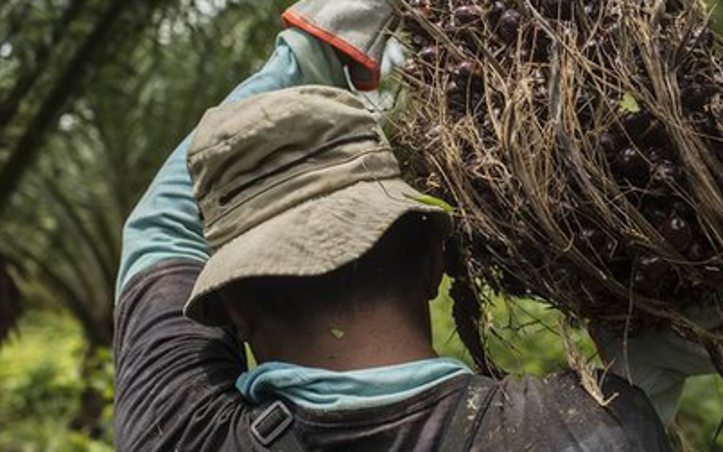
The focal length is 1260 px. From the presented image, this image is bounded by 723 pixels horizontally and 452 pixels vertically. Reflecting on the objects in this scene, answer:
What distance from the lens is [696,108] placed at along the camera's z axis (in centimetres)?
134

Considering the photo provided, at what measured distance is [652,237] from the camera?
128cm

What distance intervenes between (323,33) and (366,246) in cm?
37

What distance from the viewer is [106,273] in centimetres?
705

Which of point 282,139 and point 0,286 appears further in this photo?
point 0,286

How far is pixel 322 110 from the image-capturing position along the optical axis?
1.42 m

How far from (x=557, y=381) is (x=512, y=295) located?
0.13 meters

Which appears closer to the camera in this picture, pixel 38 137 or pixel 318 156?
pixel 318 156

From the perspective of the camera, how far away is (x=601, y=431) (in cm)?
131

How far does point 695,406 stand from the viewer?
4.03m

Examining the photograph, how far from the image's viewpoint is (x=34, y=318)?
1172cm

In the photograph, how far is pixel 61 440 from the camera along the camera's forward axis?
593cm

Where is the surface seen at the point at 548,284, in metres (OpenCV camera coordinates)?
(0.20, 0.06, 1.37)

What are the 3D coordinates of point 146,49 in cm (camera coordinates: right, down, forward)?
(-73, -60, 431)

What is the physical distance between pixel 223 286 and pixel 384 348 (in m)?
0.19

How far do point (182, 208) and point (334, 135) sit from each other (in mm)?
310

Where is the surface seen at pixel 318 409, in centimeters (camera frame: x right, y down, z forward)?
(-4, 19, 133)

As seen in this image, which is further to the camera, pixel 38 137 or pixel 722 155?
pixel 38 137

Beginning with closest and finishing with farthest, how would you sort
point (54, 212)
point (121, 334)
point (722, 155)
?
1. point (722, 155)
2. point (121, 334)
3. point (54, 212)

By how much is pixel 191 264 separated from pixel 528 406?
0.49 metres

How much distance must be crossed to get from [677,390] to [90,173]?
5666 mm

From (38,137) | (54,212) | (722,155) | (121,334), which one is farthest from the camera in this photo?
(54,212)

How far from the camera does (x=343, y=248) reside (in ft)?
4.38
